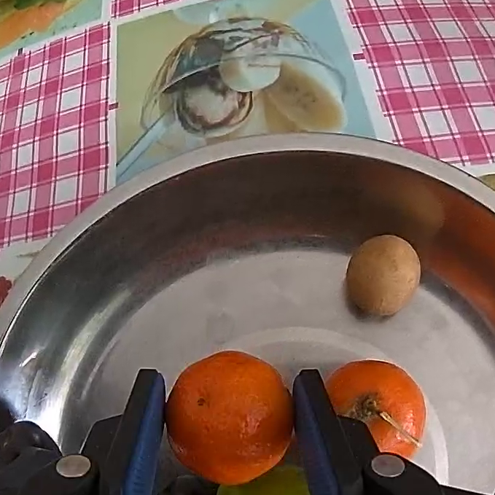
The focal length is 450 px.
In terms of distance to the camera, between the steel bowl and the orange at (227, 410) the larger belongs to the steel bowl.
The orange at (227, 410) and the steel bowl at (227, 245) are 7.2 centimeters apart.
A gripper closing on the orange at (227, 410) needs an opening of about 3.4 centimeters.
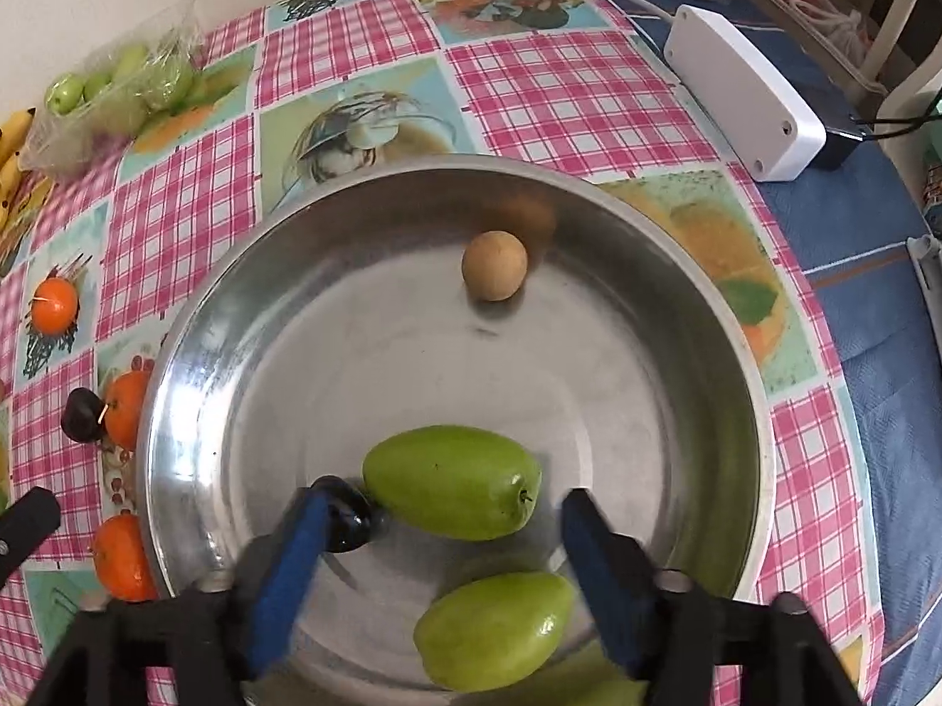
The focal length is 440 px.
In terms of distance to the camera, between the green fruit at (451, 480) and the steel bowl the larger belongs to the steel bowl.
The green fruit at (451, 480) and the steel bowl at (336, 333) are 8.4 centimeters apart.
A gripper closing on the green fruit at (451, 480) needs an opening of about 3.5 centimeters.
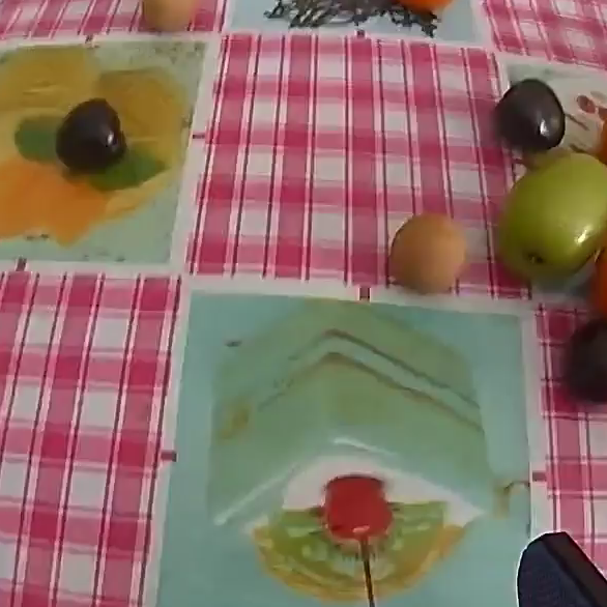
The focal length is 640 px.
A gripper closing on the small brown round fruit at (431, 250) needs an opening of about 2.5 centimeters.
